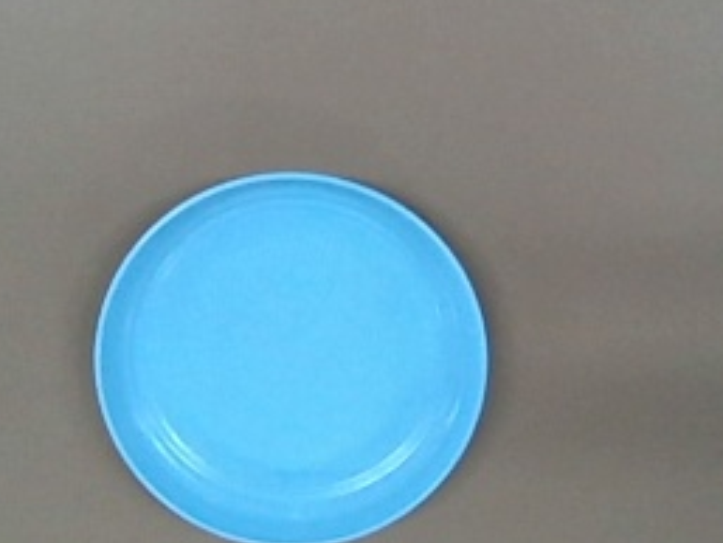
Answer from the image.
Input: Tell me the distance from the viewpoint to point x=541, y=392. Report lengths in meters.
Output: 0.584 m
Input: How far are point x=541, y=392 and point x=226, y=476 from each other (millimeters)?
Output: 173 mm
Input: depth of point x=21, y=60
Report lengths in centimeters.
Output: 54.2 cm
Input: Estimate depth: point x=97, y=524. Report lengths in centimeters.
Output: 60.2 cm
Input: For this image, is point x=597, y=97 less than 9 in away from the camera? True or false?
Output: False
